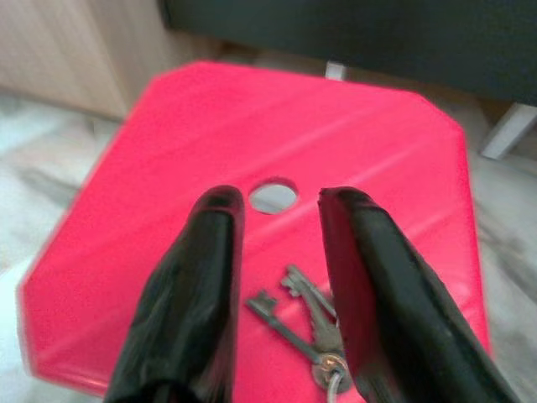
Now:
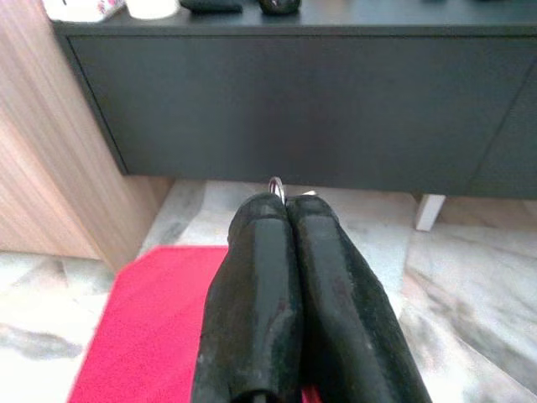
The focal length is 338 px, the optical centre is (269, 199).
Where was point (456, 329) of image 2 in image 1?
[501, 263]
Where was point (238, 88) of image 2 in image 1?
out of view
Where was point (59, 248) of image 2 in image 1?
[92, 101]
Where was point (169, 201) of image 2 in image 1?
hidden
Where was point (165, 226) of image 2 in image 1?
hidden
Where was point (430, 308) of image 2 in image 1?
hidden
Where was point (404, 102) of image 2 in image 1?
out of view
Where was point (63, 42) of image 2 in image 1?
out of view
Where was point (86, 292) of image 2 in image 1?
hidden
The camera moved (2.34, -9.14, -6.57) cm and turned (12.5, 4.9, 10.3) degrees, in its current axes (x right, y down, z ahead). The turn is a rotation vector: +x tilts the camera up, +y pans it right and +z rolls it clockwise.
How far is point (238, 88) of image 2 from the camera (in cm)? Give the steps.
In image 1: out of view, so can't triangulate
Depth ≈ 60.1 cm
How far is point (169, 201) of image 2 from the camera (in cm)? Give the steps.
In image 1: hidden, so can't triangulate
Depth ≈ 104.6 cm
